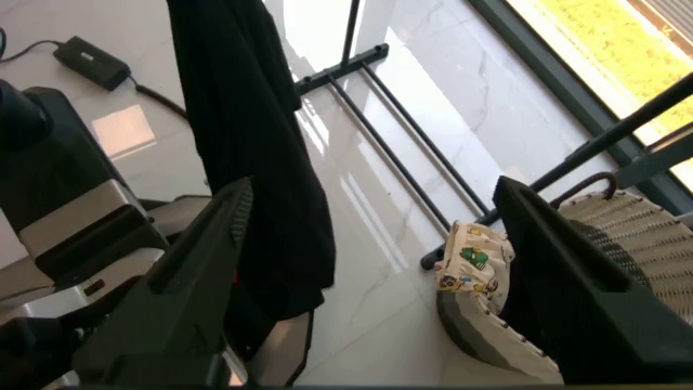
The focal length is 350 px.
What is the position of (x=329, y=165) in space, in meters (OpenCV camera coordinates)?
(-0.041, -0.089, 1.054)

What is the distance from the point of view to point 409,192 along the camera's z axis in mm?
1031

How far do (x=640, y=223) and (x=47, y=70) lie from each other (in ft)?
5.292

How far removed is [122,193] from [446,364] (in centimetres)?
81.3

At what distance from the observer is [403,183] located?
40.99 inches

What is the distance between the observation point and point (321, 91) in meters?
1.154

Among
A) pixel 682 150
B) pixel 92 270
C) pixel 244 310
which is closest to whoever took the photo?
pixel 92 270

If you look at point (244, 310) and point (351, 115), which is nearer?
point (244, 310)

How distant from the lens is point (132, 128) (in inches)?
40.70

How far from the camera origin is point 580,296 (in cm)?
13.5

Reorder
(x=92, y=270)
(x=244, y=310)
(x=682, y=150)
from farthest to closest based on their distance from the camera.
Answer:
1. (x=682, y=150)
2. (x=244, y=310)
3. (x=92, y=270)

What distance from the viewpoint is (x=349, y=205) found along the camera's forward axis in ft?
3.299

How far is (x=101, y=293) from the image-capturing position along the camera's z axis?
47.1 cm

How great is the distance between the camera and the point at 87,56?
1047 mm

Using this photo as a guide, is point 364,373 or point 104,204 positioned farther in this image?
point 364,373

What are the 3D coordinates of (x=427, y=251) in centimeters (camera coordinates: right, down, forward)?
(23.6, 16.1, 98.5)

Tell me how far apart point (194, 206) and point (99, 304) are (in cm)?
31.1

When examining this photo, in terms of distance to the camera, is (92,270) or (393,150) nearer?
(92,270)

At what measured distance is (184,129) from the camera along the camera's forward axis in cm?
105.6

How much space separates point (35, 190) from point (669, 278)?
3.673 ft

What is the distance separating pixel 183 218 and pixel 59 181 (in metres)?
0.250

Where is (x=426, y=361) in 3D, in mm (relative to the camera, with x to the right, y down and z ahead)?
(208, 420, 876)

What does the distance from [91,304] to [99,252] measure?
0.076 m
